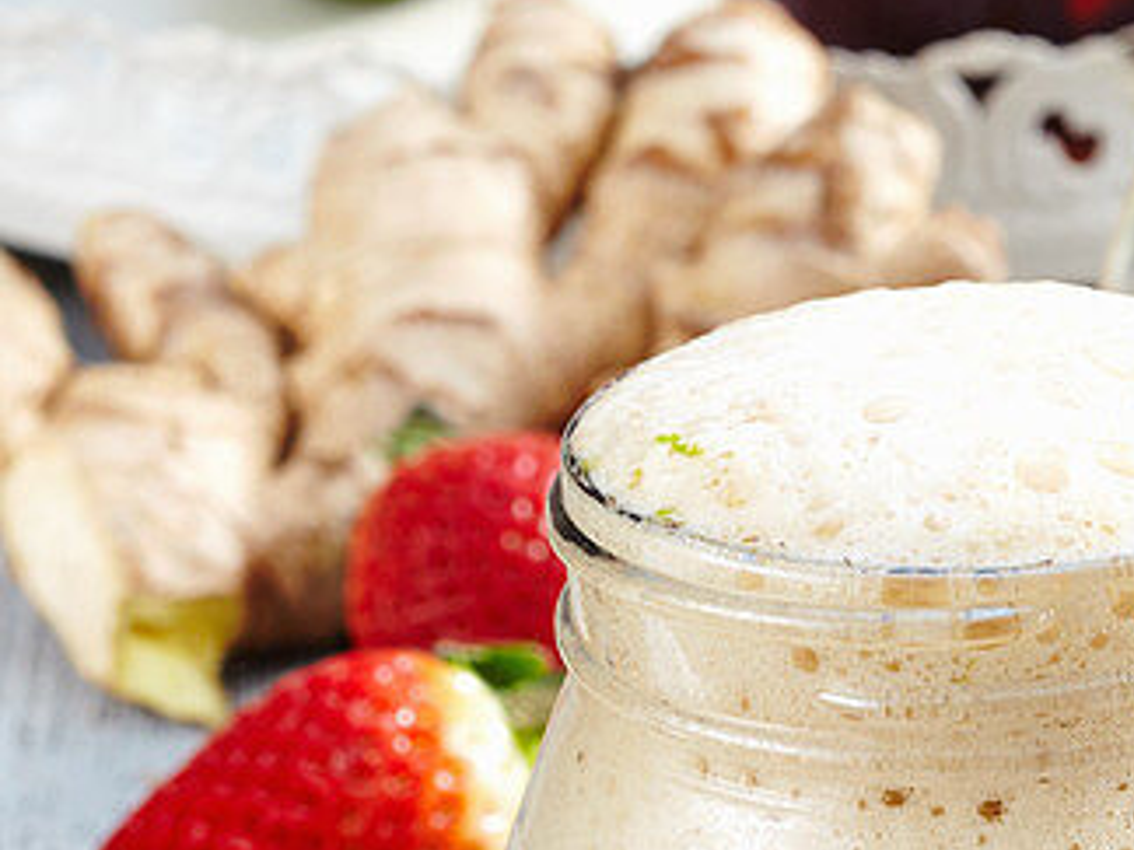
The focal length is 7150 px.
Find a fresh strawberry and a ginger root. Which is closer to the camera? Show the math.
Fresh strawberry: pixel (316, 830), depth ≈ 72.6 cm
Ginger root: pixel (673, 176), depth ≈ 82.1 cm
Depths: 72.6 < 82.1
Closer to the camera: fresh strawberry
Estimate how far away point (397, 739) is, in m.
0.73
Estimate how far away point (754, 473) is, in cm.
58.8
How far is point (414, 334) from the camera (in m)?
0.81
